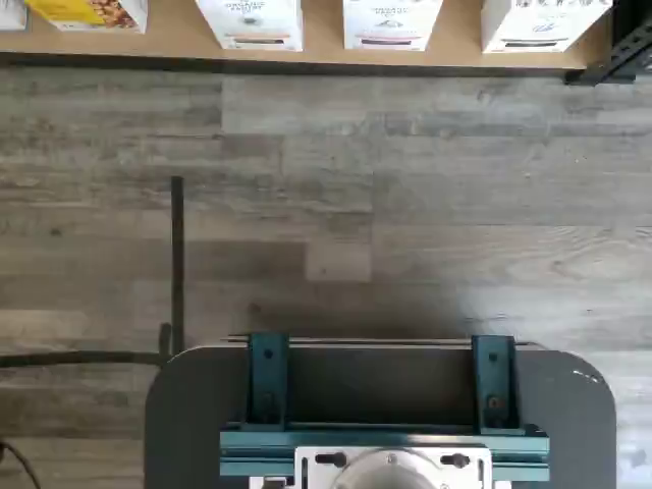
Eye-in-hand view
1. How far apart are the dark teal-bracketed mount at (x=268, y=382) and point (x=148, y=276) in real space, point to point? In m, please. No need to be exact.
Approximately 0.44 m
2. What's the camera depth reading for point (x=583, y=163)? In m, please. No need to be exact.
Approximately 0.99 m
